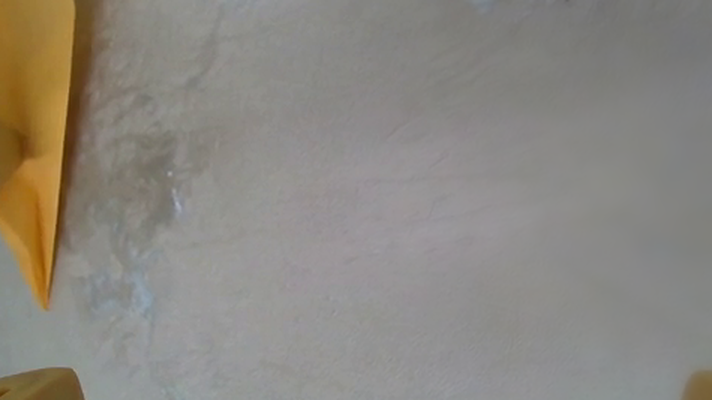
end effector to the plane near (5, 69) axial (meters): 0.196
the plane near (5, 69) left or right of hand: left
